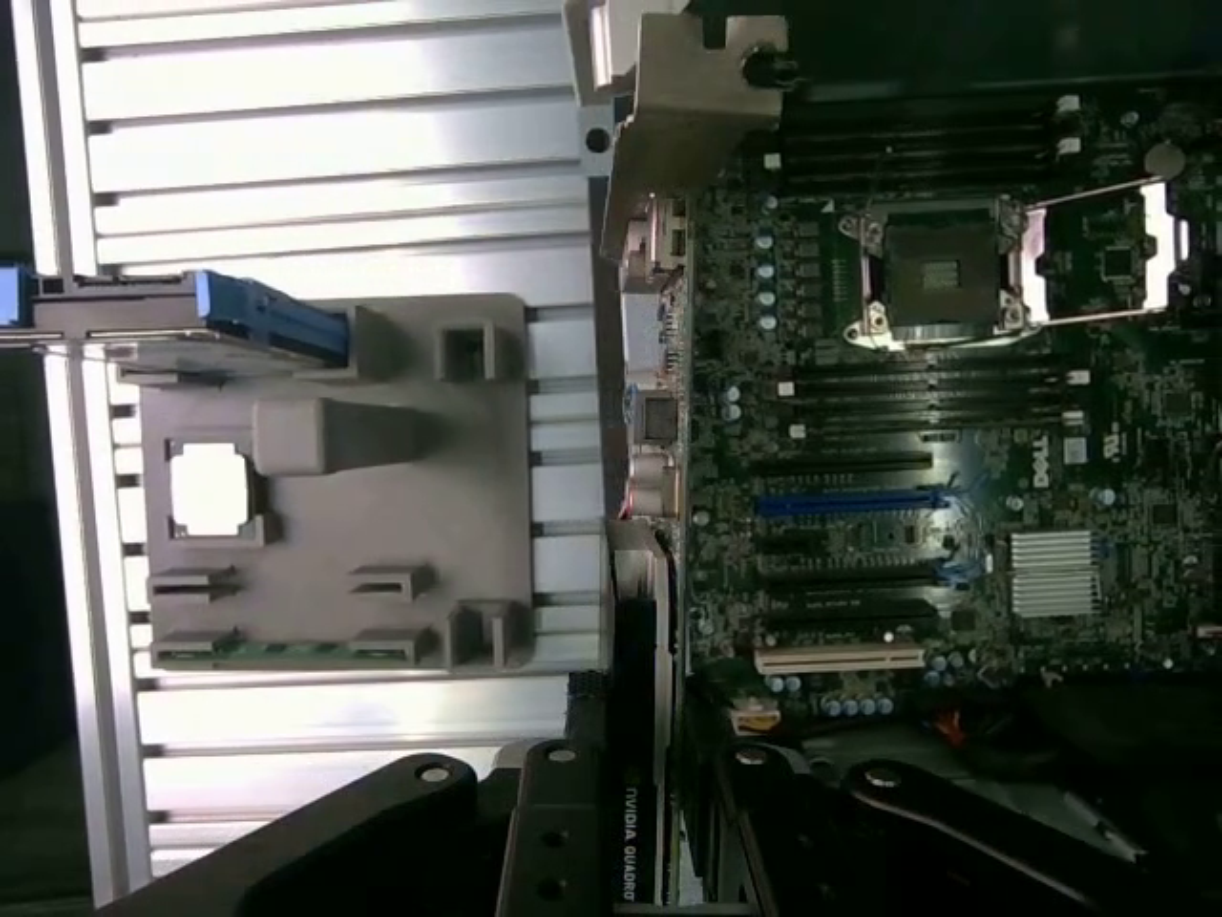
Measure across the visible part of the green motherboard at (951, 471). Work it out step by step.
Real span ≈ 29.5 cm
Edge pixels: (951, 111), (951, 684)
Span in pixels = 684 - 111 = 573 px
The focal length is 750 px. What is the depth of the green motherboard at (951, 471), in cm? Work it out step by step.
Depth = focal length × real span / span in pixels = 750 × 29.5 / 573 = 38.6 cm
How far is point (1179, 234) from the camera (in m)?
0.33
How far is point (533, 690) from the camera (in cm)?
42.6
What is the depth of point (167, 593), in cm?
40.3
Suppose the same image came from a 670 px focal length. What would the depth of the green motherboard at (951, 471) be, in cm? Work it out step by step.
Depth = focal length × real span / span in pixels = 670 × 29.5 / 573 = 34.5 cm
